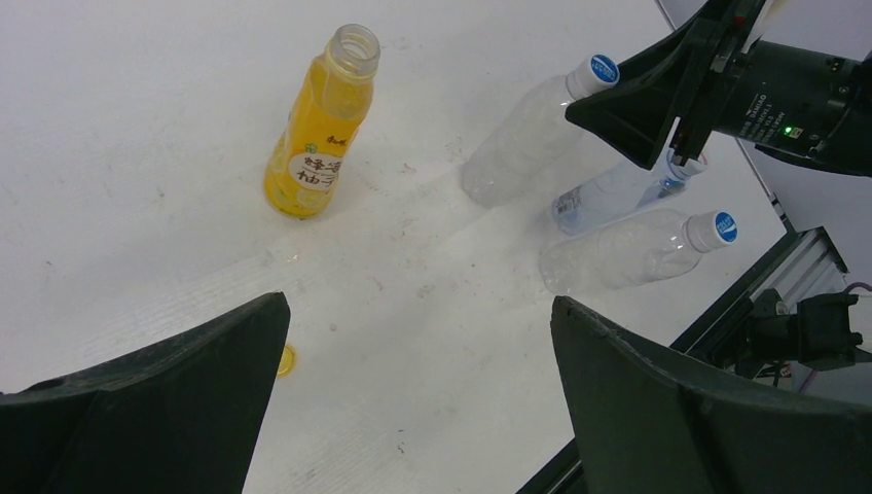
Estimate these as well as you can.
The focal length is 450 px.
(1) From the wrist camera's view, if the gripper slides left, is it moving toward or away from the cap @ (713, 232)?
Solution: Away from.
(2) Which side of the cap @ (713, 232) would I tap, right or left as seen in the image, to move it closer to the bottle @ (331, 107)?
Solution: Right.
(3) With y measured upward from the image's bottom edge, is the y of the bottle @ (331, 107) greater than the y of the cap @ (713, 232)?
Solution: Yes.
